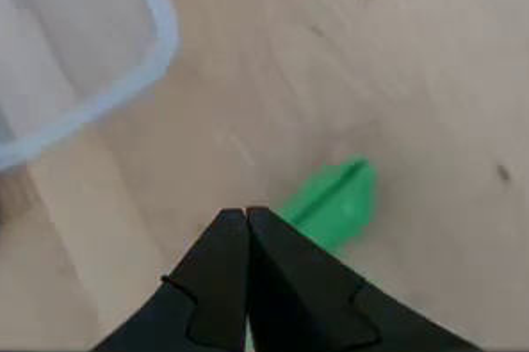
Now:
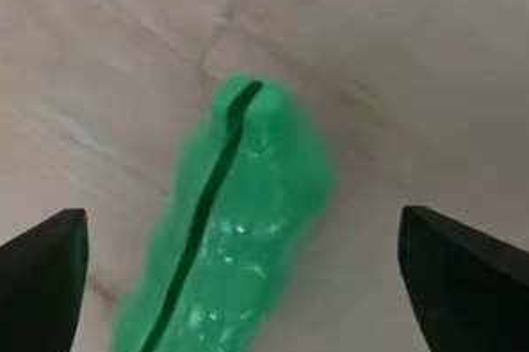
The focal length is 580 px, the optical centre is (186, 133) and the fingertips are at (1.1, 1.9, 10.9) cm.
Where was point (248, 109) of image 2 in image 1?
[358, 171]
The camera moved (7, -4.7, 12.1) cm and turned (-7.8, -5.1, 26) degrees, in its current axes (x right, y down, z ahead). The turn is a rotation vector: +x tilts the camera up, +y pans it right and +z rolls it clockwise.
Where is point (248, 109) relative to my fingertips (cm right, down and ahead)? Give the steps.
Match in image 1: (358, 171)
Lens distortion: small
Corrected for the turn = (358, 171) rotated by (7.8, 5.1, -26) degrees = (397, 0)
Shift in x = 397 - 248 = 149 px
Pixels from centre = 397 - 186 = 211 px
Depth = (focal length * move right - pixels from centre * move ahead) / shift = (580 * 7 - 211 * 12.1) / 149 = (4060 - 2553.1) / 149 = 1506.9 / 149 = 10.1 cm
Right of the camera = (x - centre x) * depth / focal length = (248 - 186) * 10.1 / 580 = 1.1 cm
Down from the camera = (y - centre y) * depth / focal length = (109 - 133) * 10.1 / 580 = -0.4 cm
Offset = (right, down, depth) - fingertips = (1.1, -0.4, 10.1) - (1.1, 1.9, 10.9) = (0.0, -2.3, -0.8) cm
Between the fingers? no
